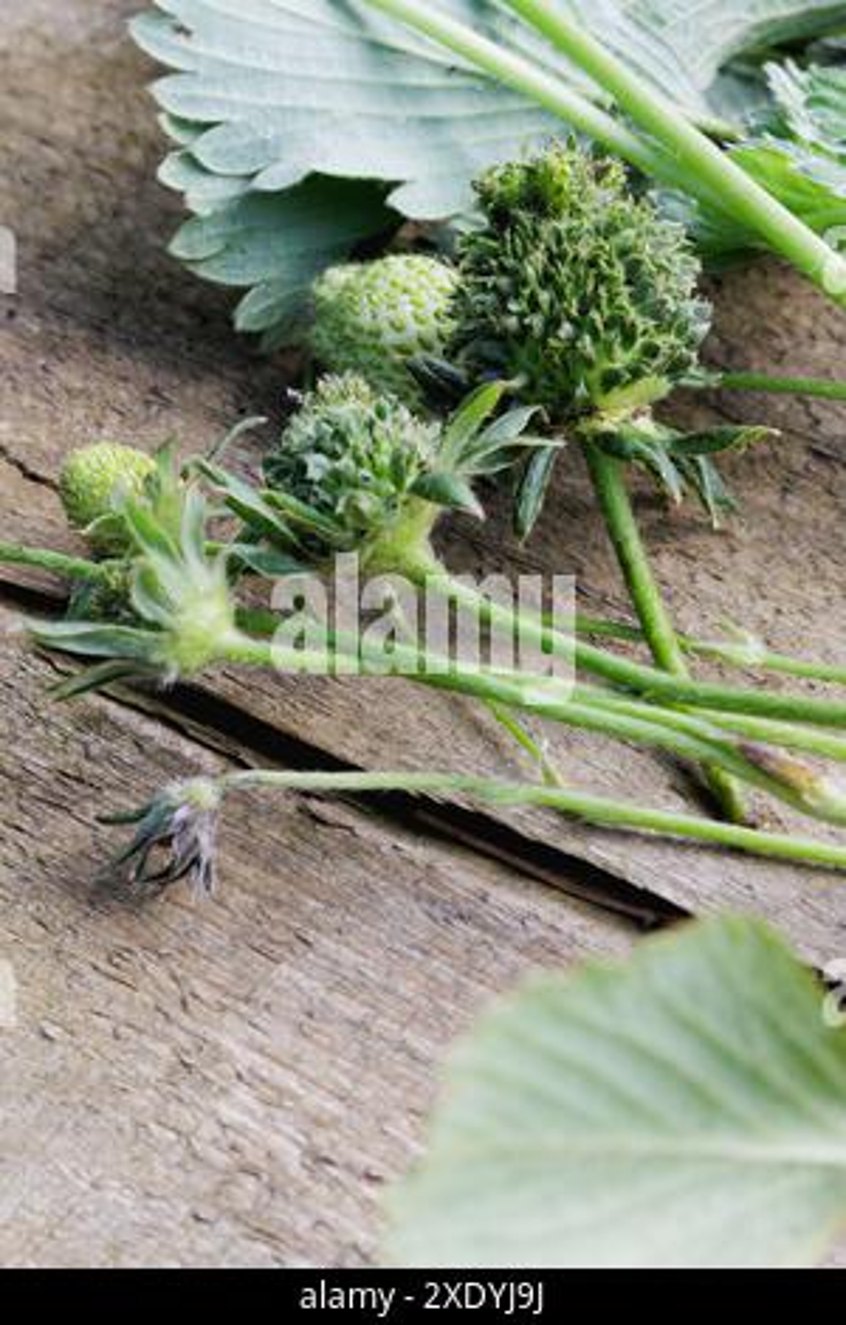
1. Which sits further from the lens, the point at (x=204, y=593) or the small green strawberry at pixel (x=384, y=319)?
the small green strawberry at pixel (x=384, y=319)
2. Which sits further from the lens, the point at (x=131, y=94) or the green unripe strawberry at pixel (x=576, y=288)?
the point at (x=131, y=94)
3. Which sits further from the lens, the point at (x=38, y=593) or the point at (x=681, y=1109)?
the point at (x=38, y=593)
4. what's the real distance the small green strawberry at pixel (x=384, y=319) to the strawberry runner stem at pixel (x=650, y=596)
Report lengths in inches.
1.5in
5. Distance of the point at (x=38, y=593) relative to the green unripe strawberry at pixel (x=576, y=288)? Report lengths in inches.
2.2in
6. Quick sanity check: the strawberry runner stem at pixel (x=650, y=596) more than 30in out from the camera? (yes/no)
no
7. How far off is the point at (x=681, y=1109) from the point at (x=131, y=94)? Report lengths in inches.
7.1in
